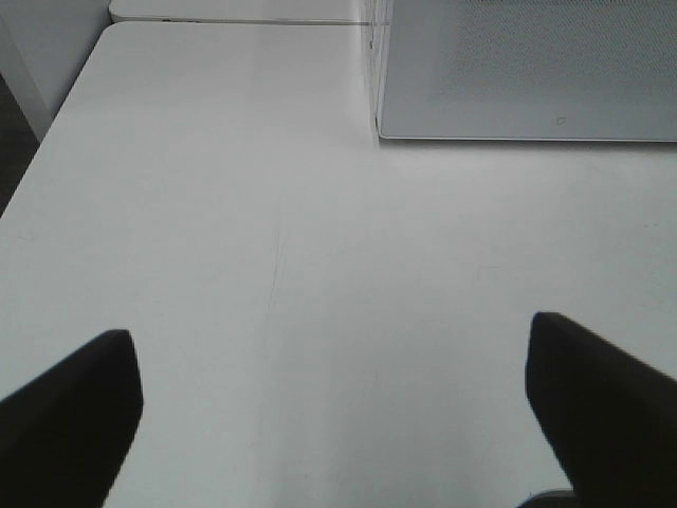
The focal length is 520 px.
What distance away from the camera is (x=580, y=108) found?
51.1 cm

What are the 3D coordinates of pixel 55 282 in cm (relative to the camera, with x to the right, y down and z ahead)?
(-23.1, 4.2, 43.4)

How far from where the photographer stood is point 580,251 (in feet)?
1.510

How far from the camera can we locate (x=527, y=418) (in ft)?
1.196

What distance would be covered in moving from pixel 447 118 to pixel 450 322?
21.3 centimetres

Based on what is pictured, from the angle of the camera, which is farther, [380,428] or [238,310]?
[238,310]

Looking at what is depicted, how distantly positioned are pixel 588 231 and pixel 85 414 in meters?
0.468

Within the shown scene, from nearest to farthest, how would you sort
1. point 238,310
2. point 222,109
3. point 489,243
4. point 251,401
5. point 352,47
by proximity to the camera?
1. point 251,401
2. point 238,310
3. point 489,243
4. point 222,109
5. point 352,47

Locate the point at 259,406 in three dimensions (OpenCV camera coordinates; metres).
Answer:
(-0.054, 0.123, 0.367)

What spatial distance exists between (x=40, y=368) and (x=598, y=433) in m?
0.395

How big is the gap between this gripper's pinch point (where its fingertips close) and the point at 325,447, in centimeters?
25.5

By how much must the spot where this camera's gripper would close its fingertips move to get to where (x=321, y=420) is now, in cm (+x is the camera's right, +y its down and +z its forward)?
(-1.1, 9.9, 24.0)

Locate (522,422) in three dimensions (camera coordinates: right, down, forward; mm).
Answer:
(128, 132, 362)

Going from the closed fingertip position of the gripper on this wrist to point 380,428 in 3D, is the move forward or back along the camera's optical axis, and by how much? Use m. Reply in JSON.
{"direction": "forward", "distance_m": 0.237}

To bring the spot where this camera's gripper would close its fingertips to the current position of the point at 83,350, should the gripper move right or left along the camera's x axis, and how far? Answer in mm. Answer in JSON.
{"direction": "left", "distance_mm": 51}

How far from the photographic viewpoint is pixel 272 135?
559 millimetres

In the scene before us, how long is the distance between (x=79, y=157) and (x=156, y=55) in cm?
19.3

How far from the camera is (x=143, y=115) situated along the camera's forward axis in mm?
581

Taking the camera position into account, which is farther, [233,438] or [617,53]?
[617,53]

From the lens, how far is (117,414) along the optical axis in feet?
0.357

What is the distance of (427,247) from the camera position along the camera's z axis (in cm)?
46.3

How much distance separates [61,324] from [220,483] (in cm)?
18.0

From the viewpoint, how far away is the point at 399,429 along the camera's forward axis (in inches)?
14.09

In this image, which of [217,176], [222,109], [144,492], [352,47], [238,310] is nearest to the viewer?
[144,492]

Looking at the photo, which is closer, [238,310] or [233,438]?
[233,438]

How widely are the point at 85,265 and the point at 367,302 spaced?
0.790ft

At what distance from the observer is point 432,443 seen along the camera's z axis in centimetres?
35.2
